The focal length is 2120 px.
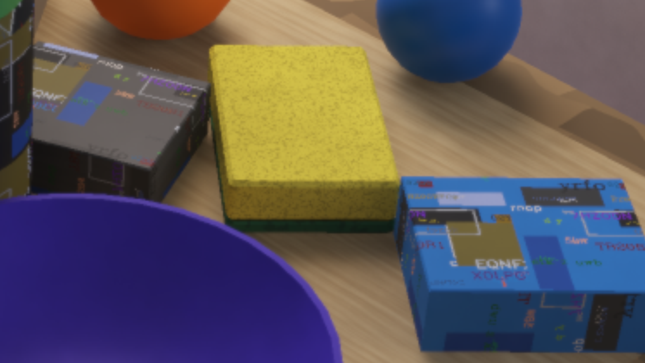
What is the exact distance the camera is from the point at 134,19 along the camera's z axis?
3.191ft

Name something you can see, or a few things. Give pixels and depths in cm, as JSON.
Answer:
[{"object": "box", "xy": [526, 265], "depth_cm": 83.1}]

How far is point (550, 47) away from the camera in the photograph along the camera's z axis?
1.47 metres

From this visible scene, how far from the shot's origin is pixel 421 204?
33.78 inches

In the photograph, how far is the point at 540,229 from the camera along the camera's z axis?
0.85 meters

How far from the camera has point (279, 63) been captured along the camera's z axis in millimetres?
946

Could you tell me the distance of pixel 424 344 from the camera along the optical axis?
82.8 cm

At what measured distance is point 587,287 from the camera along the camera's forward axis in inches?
32.40

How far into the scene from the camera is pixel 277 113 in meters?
0.91
